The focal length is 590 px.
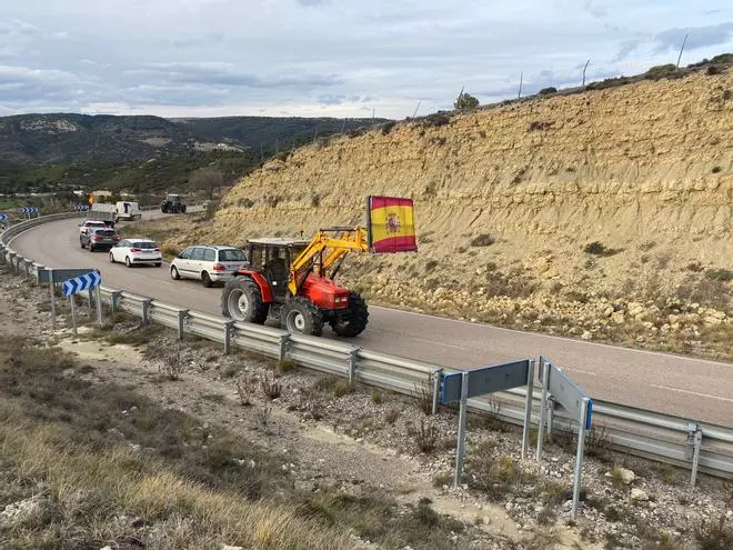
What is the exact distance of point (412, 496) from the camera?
6.89 m

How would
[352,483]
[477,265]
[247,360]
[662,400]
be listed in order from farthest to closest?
[477,265] → [247,360] → [662,400] → [352,483]

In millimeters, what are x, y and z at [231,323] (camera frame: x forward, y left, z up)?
(12406, 2858, -1035)

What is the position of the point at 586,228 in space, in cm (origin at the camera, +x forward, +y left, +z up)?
(2038, -767, 162)

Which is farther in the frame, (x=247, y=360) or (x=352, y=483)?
(x=247, y=360)

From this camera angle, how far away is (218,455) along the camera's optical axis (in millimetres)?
7387

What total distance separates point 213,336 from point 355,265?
12826 millimetres

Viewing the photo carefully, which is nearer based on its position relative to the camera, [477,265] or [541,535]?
[541,535]

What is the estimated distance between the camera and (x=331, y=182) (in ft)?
108

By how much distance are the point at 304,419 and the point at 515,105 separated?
20647 mm

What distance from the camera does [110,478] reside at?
17.3ft

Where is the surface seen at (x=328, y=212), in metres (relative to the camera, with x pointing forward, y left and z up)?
(31.66, 2.07, 3.36)

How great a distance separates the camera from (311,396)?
10.0 metres

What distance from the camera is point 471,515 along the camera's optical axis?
6.43 meters

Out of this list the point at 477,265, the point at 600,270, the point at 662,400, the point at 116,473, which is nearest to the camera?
the point at 116,473

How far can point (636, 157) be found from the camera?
2078 cm

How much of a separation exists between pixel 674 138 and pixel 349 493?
1846 centimetres

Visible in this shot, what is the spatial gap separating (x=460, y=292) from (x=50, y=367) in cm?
1235

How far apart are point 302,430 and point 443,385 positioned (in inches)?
128

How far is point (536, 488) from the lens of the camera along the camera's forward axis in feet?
22.6

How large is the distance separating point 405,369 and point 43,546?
240 inches

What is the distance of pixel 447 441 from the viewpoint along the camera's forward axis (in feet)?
26.6

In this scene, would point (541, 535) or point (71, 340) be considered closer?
point (541, 535)
